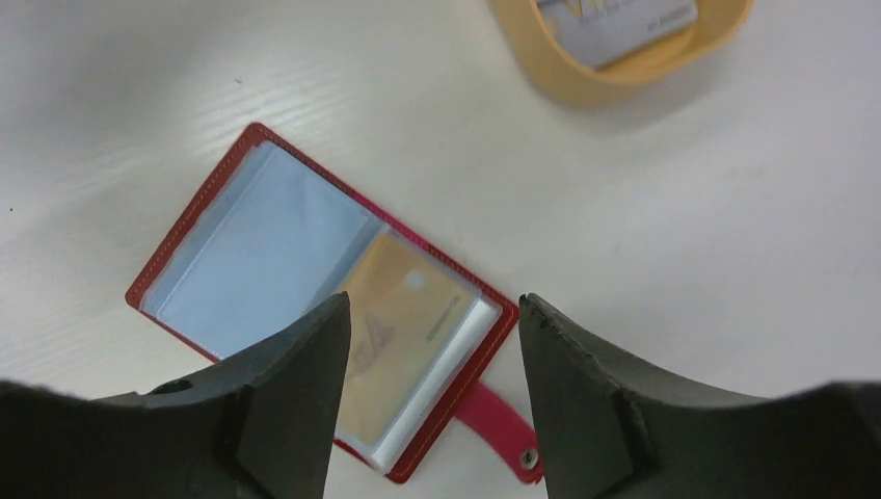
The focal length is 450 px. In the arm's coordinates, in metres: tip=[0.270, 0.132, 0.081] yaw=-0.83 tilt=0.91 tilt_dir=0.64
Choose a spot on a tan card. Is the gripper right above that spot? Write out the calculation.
Tan card: pixel (411, 300)
Going straight down, the gripper lands at: (418, 288)
Gap right in the picture ≈ -0.003 m
Gap up in the picture ≈ -0.005 m
Picture right, in the arm's axes = (cos(yaw), sin(yaw)) = (cos(-0.83), sin(-0.83)) = (0.675, -0.738)
Picture up, in the arm's axes = (-sin(yaw), cos(yaw)) = (0.738, 0.675)
Move = gap right * picture right + gap up * picture up = -0.003 * (0.675, -0.738) + (-0.005) * (0.738, 0.675) = (-0.006, -0.001) m
New position = tip + move = (0.270, 0.132) + (-0.006, -0.001) = (0.264, 0.131) m
Length of the move = sqrt((-0.006)^2 + (-0.001)^2) = 0.006 m
Lined up (within 0.02 m)? 0.006 < 0.02, so yes
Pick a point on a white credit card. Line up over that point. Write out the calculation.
White credit card: pixel (604, 28)
Going straight down, the gripper lands at: (418, 288)
Gap right in the picture ≈ 0.091 m
Gap up in the picture ≈ 0.127 m
Picture right, in the arm's axes = (cos(yaw), sin(yaw)) = (cos(-0.83), sin(-0.83)) = (0.675, -0.738)
Picture up, in the arm's axes = (-sin(yaw), cos(yaw)) = (0.738, 0.675)
Move = gap right * picture right + gap up * picture up = 0.091 * (0.675, -0.738) + 0.127 * (0.738, 0.675) = (0.155, 0.019) m
New position = tip + move = (0.270, 0.132) + (0.155, 0.019) = (0.425, 0.151) m
Length of the move = sqrt(0.155^2 + 0.019^2) = 0.156 m
Lined up already (within 0.02 m)? 0.156 >= 0.02, so no
